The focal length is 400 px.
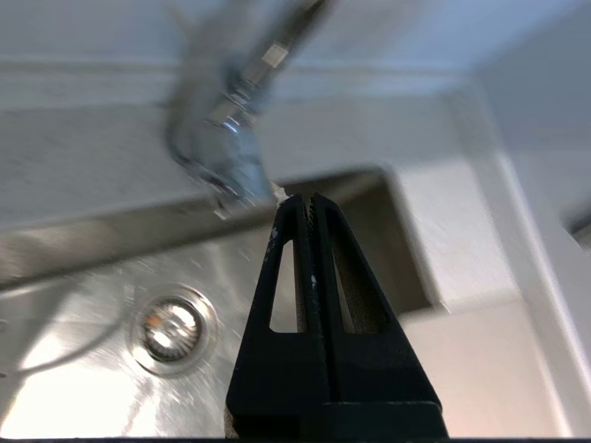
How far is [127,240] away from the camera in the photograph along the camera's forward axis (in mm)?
435

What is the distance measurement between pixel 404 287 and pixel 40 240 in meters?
0.42

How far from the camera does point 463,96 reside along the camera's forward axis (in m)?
0.59

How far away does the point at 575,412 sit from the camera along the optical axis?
0.56 meters

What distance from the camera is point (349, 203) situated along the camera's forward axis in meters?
0.58

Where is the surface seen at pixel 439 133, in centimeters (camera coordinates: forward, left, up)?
(61.7, -21.7, 13.3)

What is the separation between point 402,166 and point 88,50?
404 millimetres

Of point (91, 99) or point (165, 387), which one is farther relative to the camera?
point (165, 387)

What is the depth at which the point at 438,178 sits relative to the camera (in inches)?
23.08

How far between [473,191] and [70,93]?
535mm

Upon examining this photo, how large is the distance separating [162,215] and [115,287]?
7.42 inches

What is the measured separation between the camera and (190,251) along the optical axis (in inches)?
22.74

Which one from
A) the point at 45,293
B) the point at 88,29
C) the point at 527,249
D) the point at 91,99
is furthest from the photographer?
the point at 527,249

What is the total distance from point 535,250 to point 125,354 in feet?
1.87

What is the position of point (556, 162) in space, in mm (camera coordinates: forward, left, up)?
(525, -332, 75)

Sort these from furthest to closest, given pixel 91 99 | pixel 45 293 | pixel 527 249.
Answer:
pixel 527 249 → pixel 45 293 → pixel 91 99

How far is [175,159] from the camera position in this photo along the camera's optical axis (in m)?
0.37

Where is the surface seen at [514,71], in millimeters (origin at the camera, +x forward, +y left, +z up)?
(538, -285, 196)

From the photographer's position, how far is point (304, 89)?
463mm

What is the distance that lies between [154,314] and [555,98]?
58.6cm

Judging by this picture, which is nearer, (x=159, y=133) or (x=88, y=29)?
(x=88, y=29)

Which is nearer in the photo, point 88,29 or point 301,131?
point 88,29

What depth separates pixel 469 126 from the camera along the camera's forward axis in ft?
1.95
